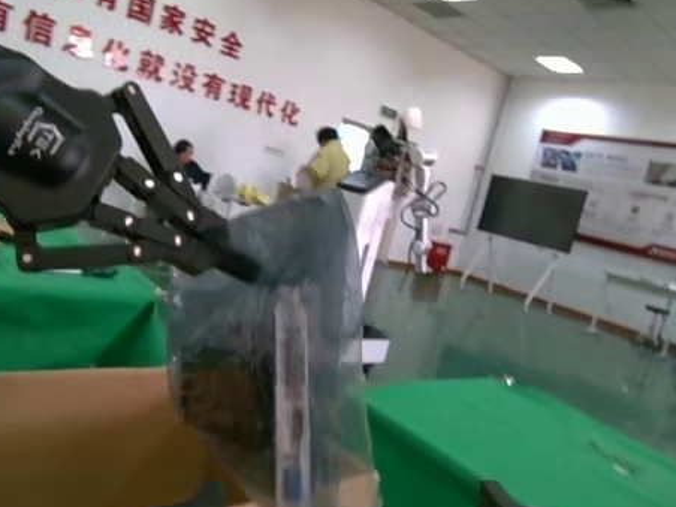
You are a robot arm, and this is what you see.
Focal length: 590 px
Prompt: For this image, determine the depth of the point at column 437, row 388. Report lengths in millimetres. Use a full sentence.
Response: Relative to the camera, the point at column 437, row 388 sits at a depth of 1375 millimetres.

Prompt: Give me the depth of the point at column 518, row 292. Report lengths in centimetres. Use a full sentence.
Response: The range from the camera to the point at column 518, row 292 is 797.1 centimetres.

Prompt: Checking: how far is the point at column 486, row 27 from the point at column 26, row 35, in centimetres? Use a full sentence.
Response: A string stretched from the point at column 486, row 27 to the point at column 26, row 35 would measure 524.3 centimetres.

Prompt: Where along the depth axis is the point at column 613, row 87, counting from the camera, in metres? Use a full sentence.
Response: Relative to the camera, the point at column 613, row 87 sits at a depth of 7.714 metres.

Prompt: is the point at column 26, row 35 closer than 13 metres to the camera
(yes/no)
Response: Yes.

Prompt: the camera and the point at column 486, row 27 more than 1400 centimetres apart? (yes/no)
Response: No.

